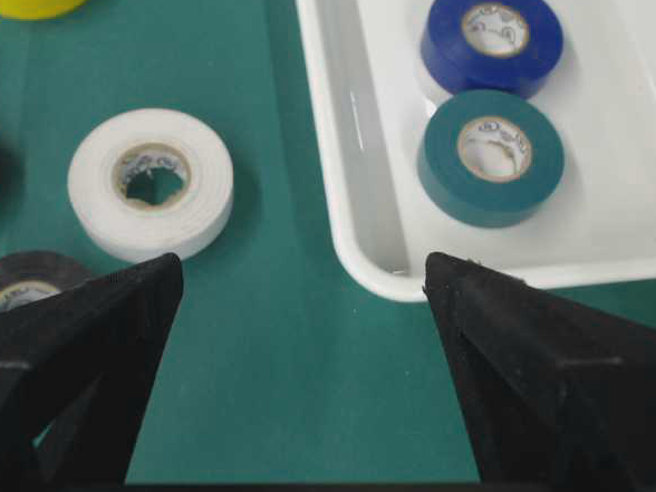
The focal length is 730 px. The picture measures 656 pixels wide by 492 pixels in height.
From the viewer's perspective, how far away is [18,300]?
313mm

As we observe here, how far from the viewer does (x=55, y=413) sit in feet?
0.32

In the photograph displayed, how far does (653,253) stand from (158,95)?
0.877 ft

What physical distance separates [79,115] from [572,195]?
10.18 inches

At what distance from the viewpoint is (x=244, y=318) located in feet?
1.09

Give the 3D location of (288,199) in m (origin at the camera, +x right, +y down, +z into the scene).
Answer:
(-0.020, -0.023, 0.363)

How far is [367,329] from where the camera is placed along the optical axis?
1.105ft

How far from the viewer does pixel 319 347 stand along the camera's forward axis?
1.086 feet

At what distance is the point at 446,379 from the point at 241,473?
0.10 metres

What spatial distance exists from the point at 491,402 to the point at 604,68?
0.34 metres

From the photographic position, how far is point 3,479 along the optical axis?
0.274 feet

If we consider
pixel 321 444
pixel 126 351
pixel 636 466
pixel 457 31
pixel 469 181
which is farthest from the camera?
pixel 457 31

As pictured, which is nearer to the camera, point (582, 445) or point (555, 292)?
point (582, 445)

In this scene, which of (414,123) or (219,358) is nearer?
(219,358)

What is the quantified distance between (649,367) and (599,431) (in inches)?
0.52

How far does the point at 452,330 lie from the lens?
13.8 cm

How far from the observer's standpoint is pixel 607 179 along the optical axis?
385 mm

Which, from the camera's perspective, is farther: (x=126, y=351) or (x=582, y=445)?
(x=126, y=351)

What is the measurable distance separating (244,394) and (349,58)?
0.20 m

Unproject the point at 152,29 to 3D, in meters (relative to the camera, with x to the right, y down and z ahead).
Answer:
(-0.097, -0.120, 0.401)

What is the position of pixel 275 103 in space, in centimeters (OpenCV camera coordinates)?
(-2.8, -7.6, 38.7)

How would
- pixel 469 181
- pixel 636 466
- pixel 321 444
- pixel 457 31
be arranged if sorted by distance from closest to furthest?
pixel 636 466
pixel 321 444
pixel 469 181
pixel 457 31

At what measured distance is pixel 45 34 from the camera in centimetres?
39.3
